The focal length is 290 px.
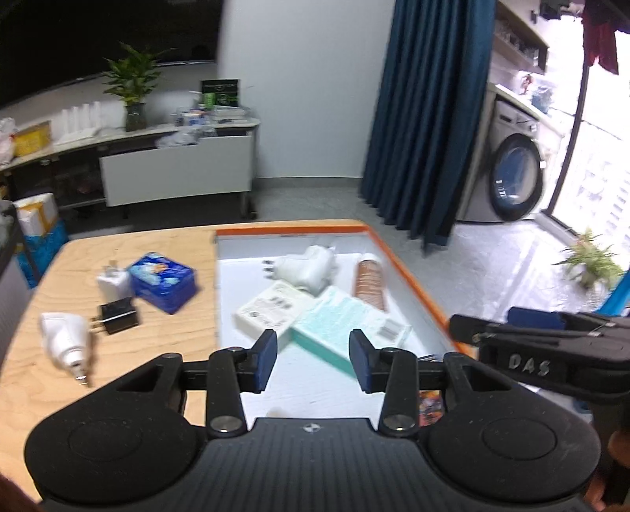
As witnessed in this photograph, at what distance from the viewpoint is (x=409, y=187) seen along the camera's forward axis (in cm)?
130.5

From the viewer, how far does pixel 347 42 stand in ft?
4.066

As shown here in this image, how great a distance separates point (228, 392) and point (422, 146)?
4.477ft

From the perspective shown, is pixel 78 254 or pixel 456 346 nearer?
pixel 456 346

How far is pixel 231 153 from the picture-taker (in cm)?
104.5

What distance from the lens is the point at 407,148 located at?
125.2cm

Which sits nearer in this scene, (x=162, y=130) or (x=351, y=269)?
(x=351, y=269)

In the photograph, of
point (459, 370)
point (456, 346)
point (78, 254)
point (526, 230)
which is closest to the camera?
point (459, 370)

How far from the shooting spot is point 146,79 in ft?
2.968

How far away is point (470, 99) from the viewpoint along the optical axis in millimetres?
876

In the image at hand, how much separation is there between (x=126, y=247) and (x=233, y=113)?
3.393 feet

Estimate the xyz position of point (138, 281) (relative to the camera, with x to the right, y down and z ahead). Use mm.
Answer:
(-211, 15, 310)

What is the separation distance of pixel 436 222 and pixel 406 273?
92.7 centimetres

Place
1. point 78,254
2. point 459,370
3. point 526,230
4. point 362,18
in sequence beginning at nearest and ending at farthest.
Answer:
point 459,370 → point 78,254 → point 362,18 → point 526,230

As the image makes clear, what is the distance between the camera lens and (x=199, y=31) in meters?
0.957

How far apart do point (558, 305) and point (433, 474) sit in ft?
5.532

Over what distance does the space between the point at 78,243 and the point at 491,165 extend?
6.037 feet

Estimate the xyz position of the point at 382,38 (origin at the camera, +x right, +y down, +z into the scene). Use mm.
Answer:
(394, -1310, 1254)

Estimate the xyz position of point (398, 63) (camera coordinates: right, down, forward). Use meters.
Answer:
(0.438, -1.055, 1.197)

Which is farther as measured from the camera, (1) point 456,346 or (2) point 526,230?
(2) point 526,230

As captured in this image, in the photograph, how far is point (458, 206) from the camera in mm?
1191

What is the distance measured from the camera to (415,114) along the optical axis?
1156 millimetres

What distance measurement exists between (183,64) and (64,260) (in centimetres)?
118.4
